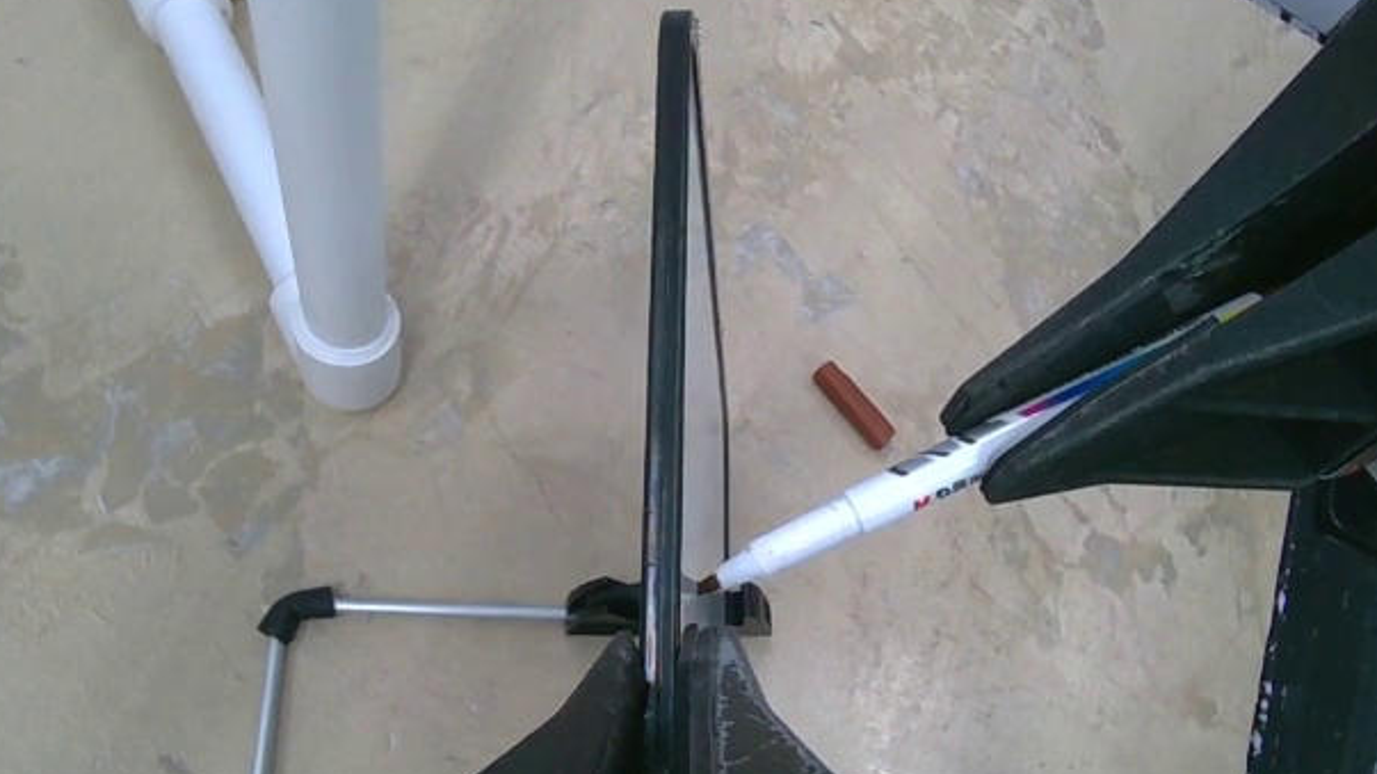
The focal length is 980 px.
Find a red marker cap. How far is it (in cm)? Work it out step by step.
Position in the image: (852, 407)
Edge pixels: (819, 367), (888, 443)
Apparent size = √((888 − 819)² + (443 − 367)²) = 103 px
True size ≈ 4.2 cm
Depth = focal length × true size / apparent size = 980 × 4.2 / 103 = 40.0 cm
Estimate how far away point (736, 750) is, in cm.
9.6
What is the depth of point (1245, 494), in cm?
45.7
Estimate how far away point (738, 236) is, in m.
0.427
